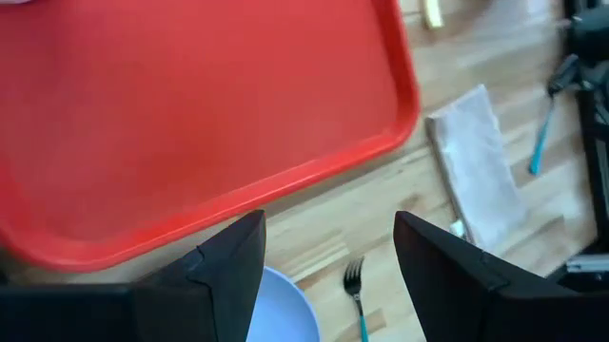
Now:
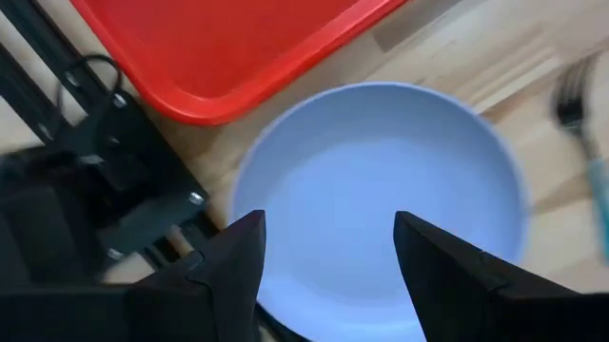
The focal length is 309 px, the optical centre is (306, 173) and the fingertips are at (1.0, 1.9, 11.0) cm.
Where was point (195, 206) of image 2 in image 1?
out of view
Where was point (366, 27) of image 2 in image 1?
[247, 209]
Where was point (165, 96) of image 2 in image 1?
[27, 237]
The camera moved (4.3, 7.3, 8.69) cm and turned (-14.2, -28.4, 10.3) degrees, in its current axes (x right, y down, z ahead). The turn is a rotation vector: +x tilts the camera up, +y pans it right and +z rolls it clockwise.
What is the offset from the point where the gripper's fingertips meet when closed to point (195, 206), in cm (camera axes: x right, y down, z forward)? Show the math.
Match in image 1: out of view, so can't triangulate
Depth ~ 27.8 cm
Right of the camera = (x - centre x) * depth / focal length = (195 - 306) * 27.8 / 309 = -10.0 cm
Down from the camera = (y - centre y) * depth / focal length = (206 - 173) * 27.8 / 309 = 3.0 cm
Offset = (right, down, depth) - fingertips = (-10.0, 3.0, 27.8) - (1.0, 1.9, 11.0) = (-11.0, 1.1, 16.8) cm
If I closed now, would that point be between the fingertips? no
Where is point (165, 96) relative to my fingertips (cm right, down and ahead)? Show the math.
Match in image 1: (27, 237)
Lens distortion: small
Corrected for the turn = (27, 237) rotated by (14.2, 28.4, -10.3) degrees = (239, 178)
Shift in y = 178 - 96 = 82 px
Pixels from centre = 178 - 173 = 5 px
Depth = (focal length * move down - pixels from centre * move ahead) / shift = (309 * 7.3 - 5 * 8.69) / 82 = (2255.7 - 43.45) / 82 = 2212.25 / 82 = 27.0 cm
Right of the camera = (x - centre x) * depth / focal length = (165 - 306) * 27.0 / 309 = -12.3 cm
Down from the camera = (y - centre y) * depth / focal length = (96 - 173) * 27.0 / 309 = -6.7 cm
Offset = (right, down, depth) - fingertips = (-12.3, -6.7, 27.0) - (1.0, 1.9, 11.0) = (-13.3, -8.6, 16.0) cm
If I closed now, would that point be between the fingertips? no
